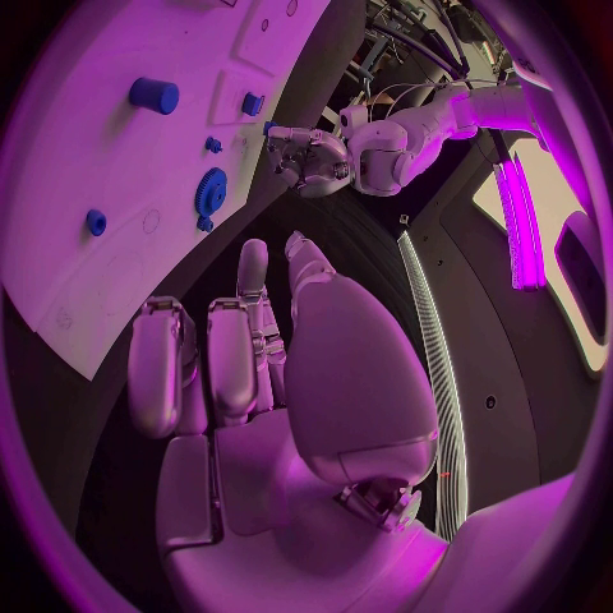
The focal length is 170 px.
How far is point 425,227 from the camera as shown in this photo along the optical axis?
2.098 m

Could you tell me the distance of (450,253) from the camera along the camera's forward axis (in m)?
1.490

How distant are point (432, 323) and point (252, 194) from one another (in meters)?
1.708

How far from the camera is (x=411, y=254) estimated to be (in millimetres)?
2128

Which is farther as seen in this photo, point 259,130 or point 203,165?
point 259,130

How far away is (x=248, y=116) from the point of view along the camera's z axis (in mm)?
171

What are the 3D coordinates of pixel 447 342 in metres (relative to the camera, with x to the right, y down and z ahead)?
(1.220, 0.245, 1.123)

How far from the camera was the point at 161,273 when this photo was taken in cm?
18.5

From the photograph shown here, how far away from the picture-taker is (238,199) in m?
0.313

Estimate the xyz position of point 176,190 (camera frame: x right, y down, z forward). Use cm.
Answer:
(-13.7, -10.2, 14.4)

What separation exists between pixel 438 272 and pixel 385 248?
0.733 meters

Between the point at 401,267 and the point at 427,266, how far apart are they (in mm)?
367

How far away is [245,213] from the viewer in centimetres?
40.7

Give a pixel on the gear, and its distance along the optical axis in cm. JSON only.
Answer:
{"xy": [212, 188], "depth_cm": 18.9}

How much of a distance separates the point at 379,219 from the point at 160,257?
2.955 m

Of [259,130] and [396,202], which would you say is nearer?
[259,130]

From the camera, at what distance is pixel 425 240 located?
1978mm
